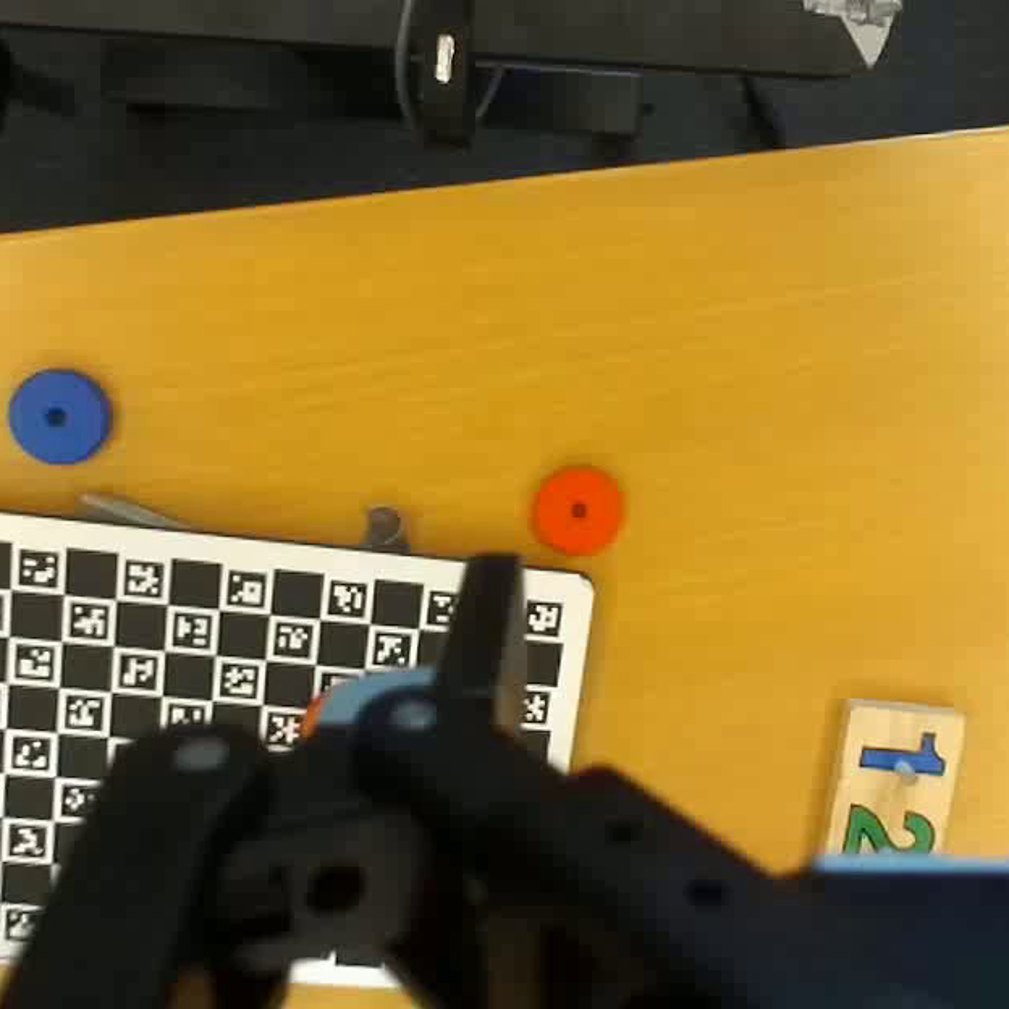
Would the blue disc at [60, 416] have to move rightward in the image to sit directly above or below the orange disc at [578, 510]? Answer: Yes.
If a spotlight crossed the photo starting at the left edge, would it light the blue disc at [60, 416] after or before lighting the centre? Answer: Before.
